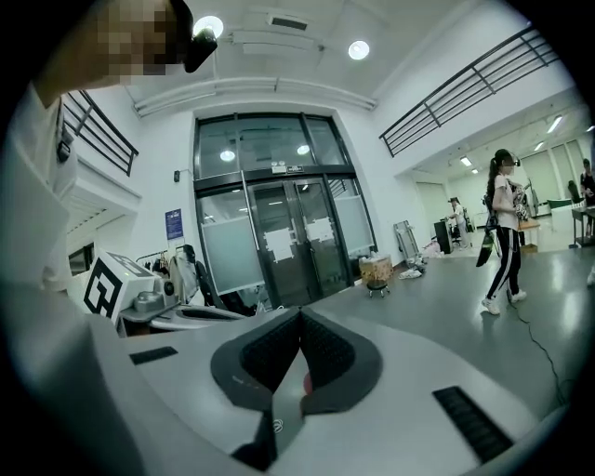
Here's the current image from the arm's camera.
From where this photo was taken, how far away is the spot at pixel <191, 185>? about 203.2 cm
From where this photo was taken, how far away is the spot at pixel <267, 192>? about 256.3 cm
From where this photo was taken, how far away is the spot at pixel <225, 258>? about 225.9 cm
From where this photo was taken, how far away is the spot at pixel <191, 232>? about 184.3 cm
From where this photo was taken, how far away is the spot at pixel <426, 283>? about 190.4 cm
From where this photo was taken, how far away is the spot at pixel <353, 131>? about 310.7 cm
